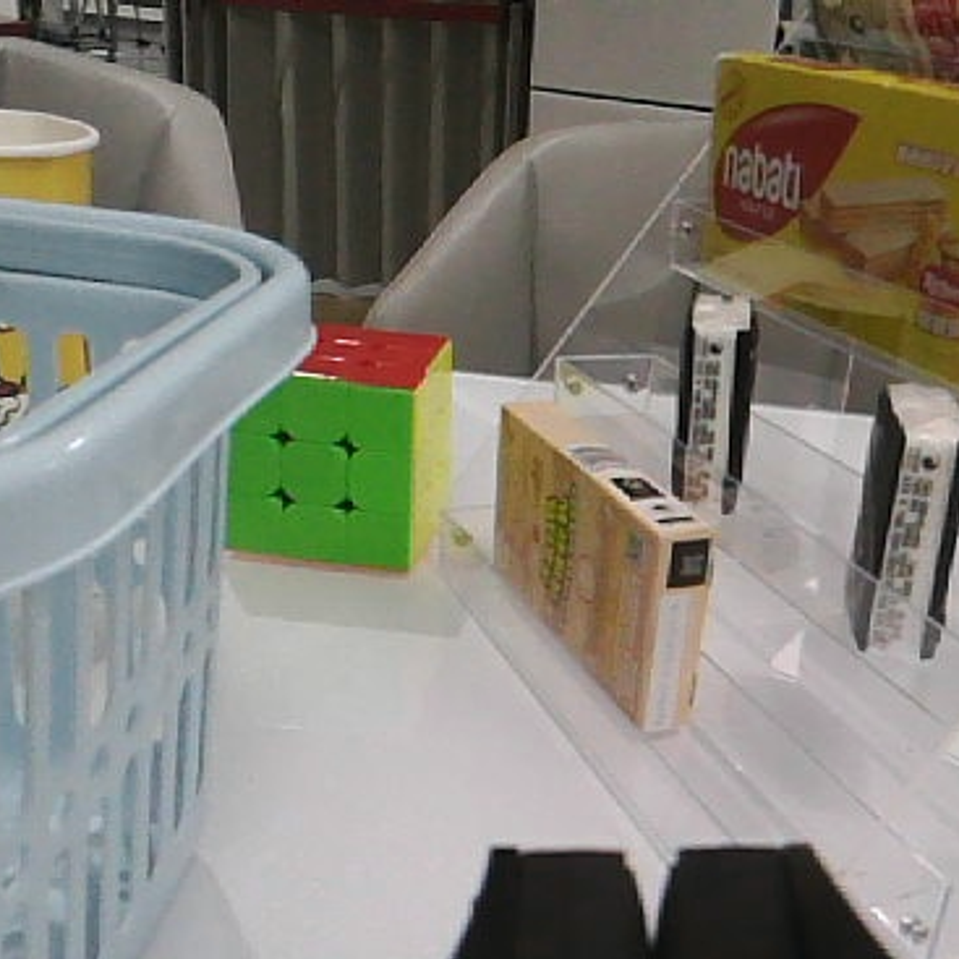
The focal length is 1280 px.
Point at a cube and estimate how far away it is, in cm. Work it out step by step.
Position in the image: (338, 445)
Edge pixels: (331, 565), (353, 328)
Apparent size = √((353 - 331)² + (565 - 328)²) = 238 px
Physical size ≈ 11.4 cm
Depth = focal length × physical size / apparent size = 1280 × 11.4 / 238 = 61.3 cm
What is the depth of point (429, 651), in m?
0.536
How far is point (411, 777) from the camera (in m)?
0.455
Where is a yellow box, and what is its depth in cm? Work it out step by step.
Position in the image: (921, 215)
Edge pixels: (884, 350), (926, 81)
Apparent size = √((926 - 884)² + (350 - 81)²) = 272 px
Physical size ≈ 9.1 cm
Depth = focal length × physical size / apparent size = 1280 × 9.1 / 272 = 42.8 cm
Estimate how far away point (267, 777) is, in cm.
44.8
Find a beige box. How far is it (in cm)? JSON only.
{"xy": [607, 557], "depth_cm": 49.0}
